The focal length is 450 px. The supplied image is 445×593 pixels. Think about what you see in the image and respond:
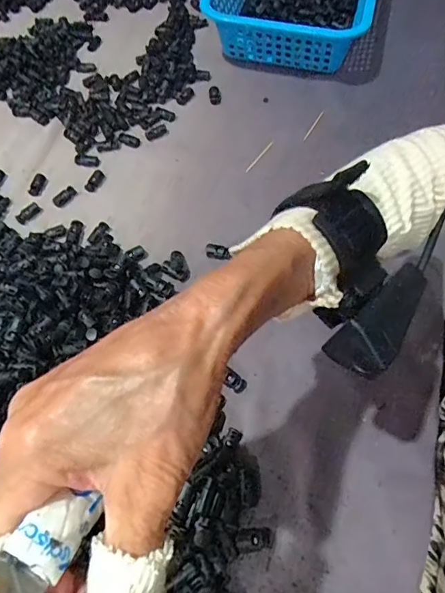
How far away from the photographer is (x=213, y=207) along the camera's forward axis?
50.7 centimetres

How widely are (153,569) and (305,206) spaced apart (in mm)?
164

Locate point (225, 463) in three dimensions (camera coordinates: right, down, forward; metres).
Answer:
(0.003, 0.132, 0.375)

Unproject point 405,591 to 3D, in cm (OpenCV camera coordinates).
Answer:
(12.9, 20.8, 33.7)

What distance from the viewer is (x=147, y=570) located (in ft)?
0.484

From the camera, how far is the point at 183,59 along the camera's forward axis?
1.995 ft

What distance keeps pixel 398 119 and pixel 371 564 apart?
59.2cm

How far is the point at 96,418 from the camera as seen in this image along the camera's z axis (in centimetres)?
15.9

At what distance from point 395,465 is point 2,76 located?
0.662 meters

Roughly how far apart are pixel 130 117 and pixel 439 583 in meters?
0.564

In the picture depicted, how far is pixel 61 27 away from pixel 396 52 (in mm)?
493

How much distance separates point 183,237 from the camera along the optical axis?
48.5cm

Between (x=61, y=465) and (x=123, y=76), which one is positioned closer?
(x=61, y=465)

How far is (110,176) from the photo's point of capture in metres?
0.534

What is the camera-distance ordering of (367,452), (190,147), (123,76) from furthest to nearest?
1. (123,76)
2. (190,147)
3. (367,452)

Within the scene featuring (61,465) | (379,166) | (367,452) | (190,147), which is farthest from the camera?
(190,147)

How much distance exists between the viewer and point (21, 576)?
5.83 inches

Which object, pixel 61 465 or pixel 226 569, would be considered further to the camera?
pixel 226 569

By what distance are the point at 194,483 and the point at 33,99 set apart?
1.696 feet

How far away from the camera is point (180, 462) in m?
0.158

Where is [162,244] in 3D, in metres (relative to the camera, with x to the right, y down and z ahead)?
(-0.064, -0.056, 0.483)

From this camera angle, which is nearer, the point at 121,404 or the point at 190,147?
the point at 121,404

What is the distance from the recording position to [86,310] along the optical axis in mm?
415
